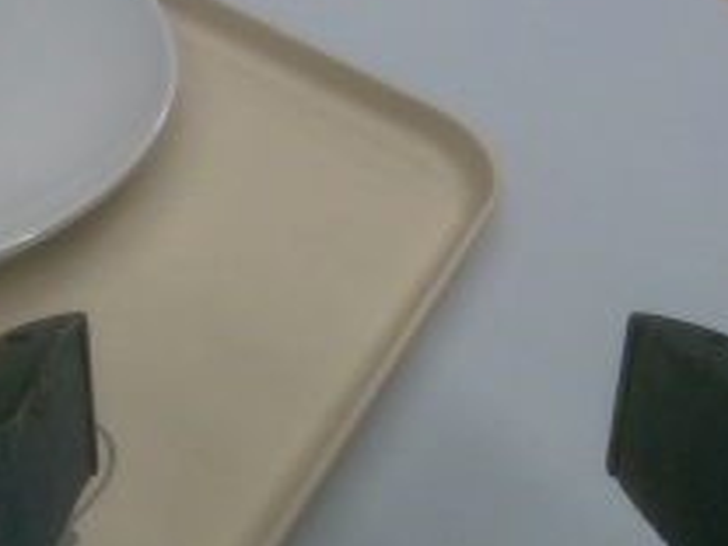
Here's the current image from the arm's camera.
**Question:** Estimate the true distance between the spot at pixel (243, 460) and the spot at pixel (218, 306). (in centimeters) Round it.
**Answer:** about 5 cm

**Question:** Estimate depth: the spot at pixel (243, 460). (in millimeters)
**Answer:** about 171 mm

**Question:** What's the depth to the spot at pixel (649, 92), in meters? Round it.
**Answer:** about 0.34 m

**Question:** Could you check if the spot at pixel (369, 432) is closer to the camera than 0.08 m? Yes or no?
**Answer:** no

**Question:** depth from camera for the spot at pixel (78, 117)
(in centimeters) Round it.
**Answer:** about 23 cm

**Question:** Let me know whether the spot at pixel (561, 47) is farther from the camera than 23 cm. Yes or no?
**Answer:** yes

